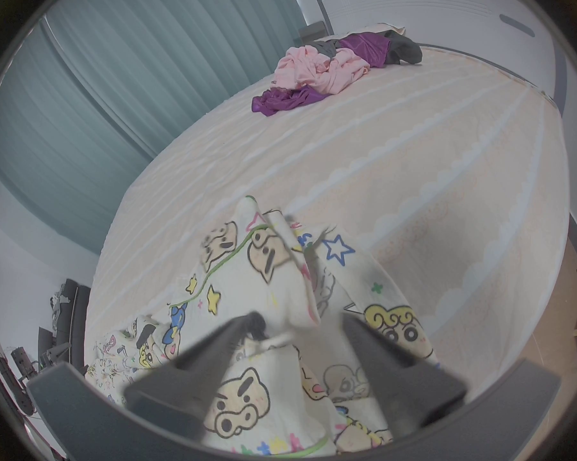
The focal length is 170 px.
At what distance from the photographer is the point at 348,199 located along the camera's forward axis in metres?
0.15

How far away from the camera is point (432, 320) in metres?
0.08

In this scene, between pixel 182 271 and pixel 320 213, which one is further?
pixel 182 271

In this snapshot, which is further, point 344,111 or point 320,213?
point 344,111

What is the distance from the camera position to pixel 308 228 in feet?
0.44

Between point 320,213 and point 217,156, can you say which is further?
point 217,156

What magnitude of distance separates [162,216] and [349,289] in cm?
39.6

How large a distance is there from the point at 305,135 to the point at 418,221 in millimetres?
207

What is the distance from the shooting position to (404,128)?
17.3cm

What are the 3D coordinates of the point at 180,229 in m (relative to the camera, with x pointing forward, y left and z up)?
(0.252, 0.185, 0.003)

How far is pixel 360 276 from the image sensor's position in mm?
110

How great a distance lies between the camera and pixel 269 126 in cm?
31.0

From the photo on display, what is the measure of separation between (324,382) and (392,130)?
0.913 feet

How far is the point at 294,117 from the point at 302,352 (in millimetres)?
370

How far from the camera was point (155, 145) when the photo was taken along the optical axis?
1.09 metres

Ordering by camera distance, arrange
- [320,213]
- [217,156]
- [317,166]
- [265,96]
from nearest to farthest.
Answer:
[320,213], [317,166], [217,156], [265,96]

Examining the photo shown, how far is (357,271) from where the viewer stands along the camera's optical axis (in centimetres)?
11.2

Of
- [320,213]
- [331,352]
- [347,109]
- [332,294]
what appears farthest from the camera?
[347,109]

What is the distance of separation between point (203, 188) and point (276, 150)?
0.15m

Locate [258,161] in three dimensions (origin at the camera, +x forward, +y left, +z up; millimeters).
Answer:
(250, 48, 111)

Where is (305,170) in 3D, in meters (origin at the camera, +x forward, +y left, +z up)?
(0.198, -0.021, 0.074)

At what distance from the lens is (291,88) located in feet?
1.08

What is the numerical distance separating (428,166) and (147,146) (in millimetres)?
1769
